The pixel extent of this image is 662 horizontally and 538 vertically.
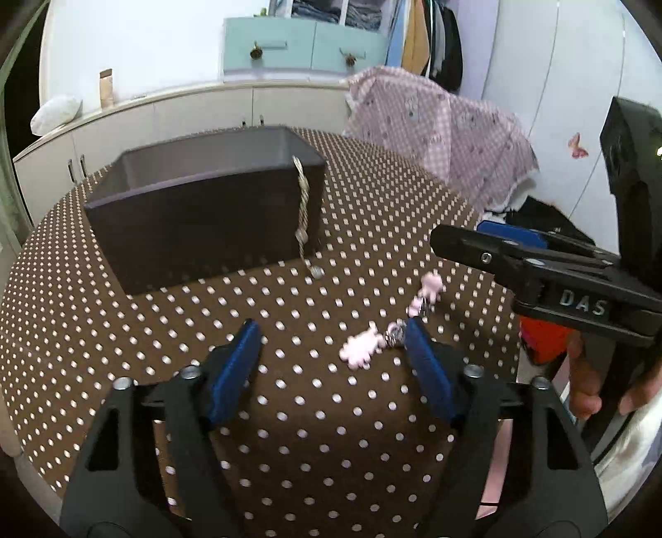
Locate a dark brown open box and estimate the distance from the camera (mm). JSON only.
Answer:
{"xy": [198, 223], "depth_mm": 120}

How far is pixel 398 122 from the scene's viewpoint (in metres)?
0.821

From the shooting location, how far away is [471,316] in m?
0.149

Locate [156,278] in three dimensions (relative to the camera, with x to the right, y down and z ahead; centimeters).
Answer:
(-10.6, 1.3, 12.6)

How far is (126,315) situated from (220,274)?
0.068m

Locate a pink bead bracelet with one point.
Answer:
(360,347)

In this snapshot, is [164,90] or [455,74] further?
[455,74]

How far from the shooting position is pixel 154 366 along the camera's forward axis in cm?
9.7

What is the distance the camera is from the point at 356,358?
115 millimetres

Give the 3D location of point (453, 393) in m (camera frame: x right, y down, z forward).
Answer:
(0.037, 0.042, 0.064)

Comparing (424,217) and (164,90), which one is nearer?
(424,217)

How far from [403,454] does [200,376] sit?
89mm

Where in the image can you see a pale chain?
(303,207)

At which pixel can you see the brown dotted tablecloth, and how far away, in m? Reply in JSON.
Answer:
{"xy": [289, 434], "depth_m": 0.088}

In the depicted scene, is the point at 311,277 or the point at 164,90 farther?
the point at 164,90

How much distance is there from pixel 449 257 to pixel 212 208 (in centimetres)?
12.5

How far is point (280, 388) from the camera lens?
0.104m

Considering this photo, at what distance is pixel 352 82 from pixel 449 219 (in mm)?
935

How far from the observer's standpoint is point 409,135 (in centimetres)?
79.5

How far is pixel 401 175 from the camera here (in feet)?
1.000

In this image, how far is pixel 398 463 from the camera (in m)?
0.081
